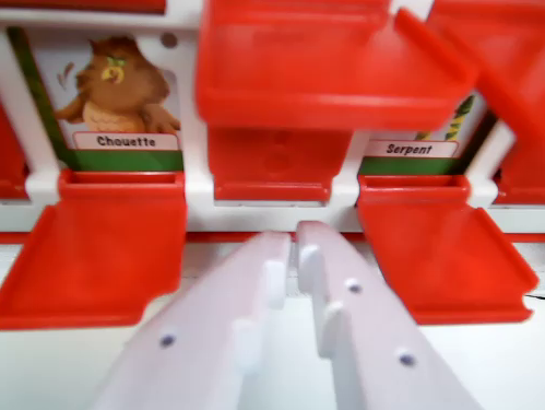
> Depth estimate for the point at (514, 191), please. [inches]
3.5 inches.
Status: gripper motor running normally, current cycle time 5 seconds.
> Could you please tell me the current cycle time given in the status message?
5 seconds
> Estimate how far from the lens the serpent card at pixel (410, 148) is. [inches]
3.4 inches.
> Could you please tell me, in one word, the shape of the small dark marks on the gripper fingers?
Round
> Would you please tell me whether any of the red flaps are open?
Yes, some are open.
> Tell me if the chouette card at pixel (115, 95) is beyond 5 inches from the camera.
No.
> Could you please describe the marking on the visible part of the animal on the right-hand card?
Dark and yellow-green stripes
